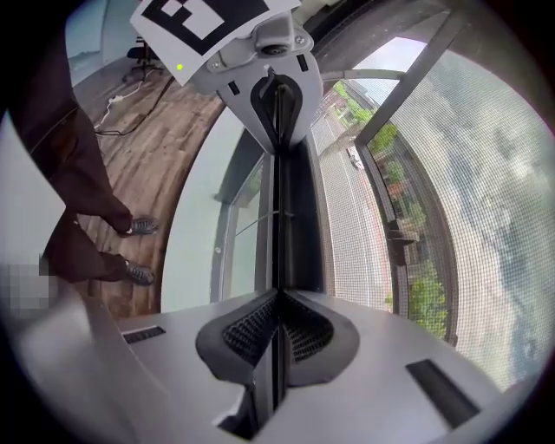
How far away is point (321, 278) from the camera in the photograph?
4.04 inches

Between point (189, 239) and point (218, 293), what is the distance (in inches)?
16.12

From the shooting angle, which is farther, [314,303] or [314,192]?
[314,192]

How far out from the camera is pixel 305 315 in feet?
0.230

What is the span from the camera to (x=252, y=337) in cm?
6.7

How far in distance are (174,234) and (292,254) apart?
92.9 cm

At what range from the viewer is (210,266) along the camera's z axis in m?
0.802

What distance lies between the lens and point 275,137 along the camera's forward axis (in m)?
0.133

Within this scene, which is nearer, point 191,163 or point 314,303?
point 314,303

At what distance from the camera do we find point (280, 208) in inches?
5.13

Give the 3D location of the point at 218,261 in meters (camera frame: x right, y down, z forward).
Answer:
(-0.419, 0.248, 0.833)

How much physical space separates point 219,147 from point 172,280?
116.6 cm

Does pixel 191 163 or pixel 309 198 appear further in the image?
pixel 191 163

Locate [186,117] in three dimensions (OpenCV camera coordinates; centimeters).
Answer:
(-106.5, -122.1, 103.5)

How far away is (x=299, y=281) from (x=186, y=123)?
70.78 inches

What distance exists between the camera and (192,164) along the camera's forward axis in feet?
3.149

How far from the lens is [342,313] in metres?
0.057

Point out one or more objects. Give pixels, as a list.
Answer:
- mesh [486,183]
